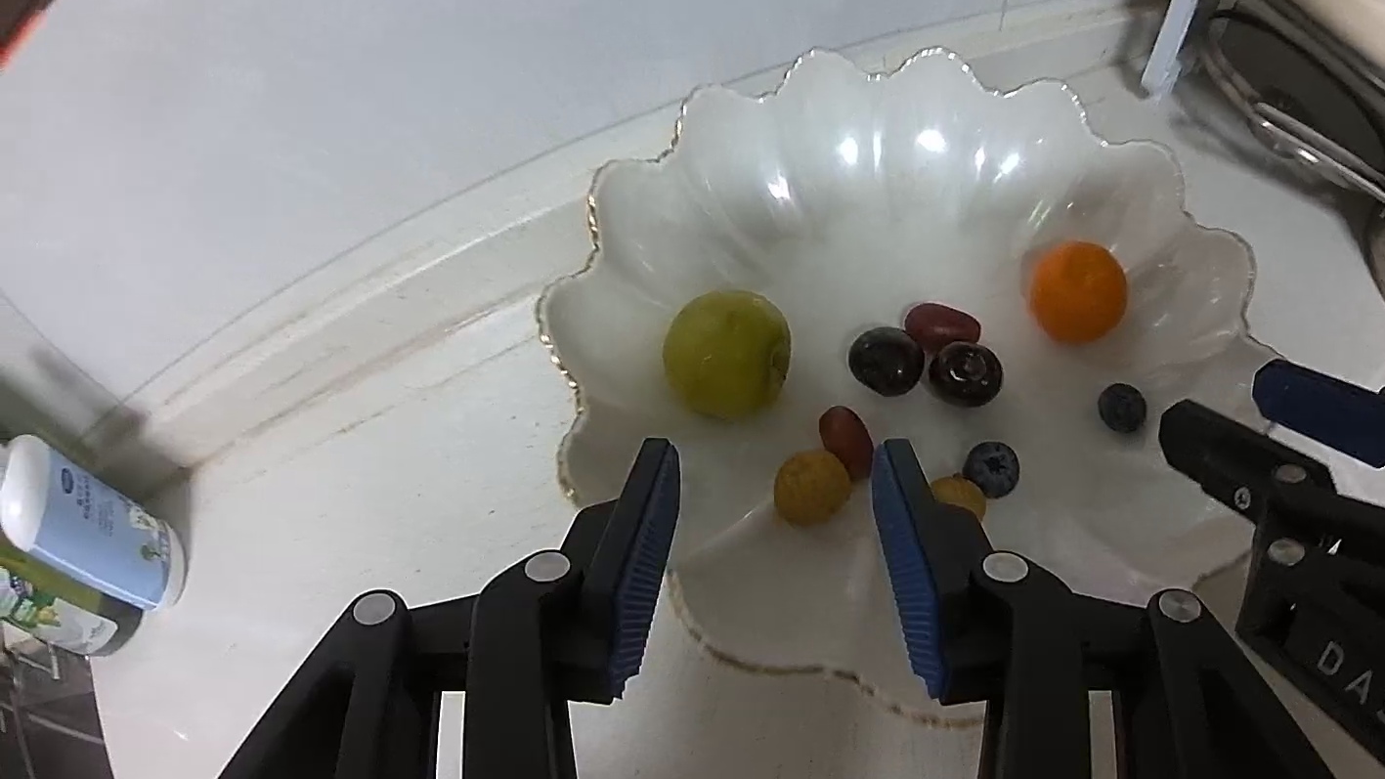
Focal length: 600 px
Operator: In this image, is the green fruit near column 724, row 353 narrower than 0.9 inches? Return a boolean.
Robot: False
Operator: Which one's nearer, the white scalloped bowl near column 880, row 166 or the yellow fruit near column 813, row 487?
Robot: yellow fruit
